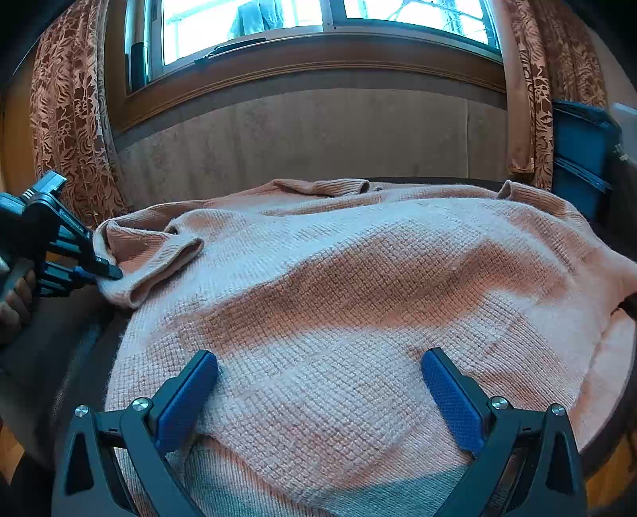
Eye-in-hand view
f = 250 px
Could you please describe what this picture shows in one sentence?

A pale pink textured cloth lies spread out in front of a curtained window, with a gripper's two blue-padded jaws in the foreground and another gripper held by a hand at the left.

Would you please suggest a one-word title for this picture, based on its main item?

Blanket

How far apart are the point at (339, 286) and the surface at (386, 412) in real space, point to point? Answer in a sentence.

The distance is about 2.7 inches.

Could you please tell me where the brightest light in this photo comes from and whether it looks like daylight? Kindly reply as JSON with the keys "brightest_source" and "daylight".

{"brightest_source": "window", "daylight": true}

